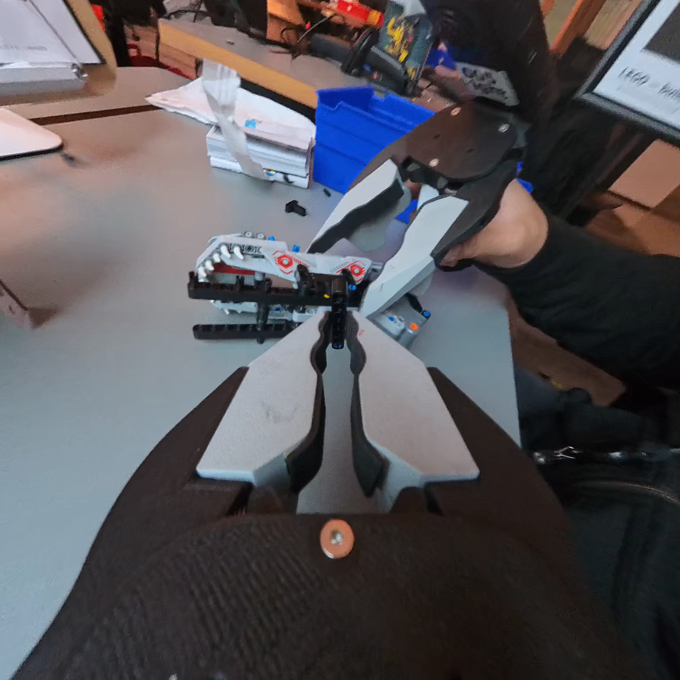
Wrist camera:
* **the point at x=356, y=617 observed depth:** 0.041 m
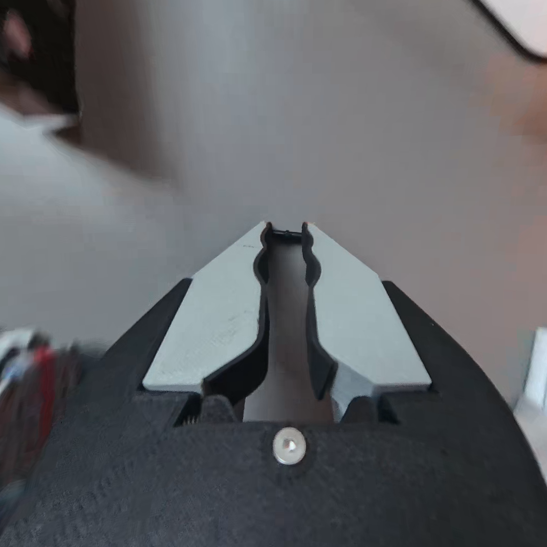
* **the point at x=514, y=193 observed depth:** 0.160 m
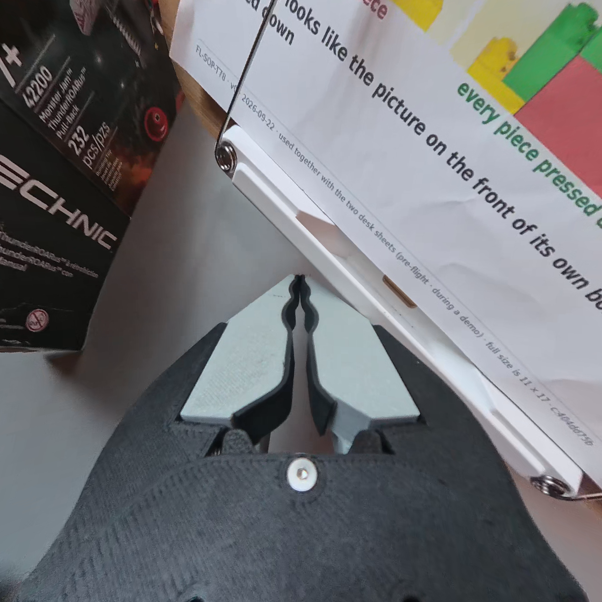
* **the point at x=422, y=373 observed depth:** 0.077 m
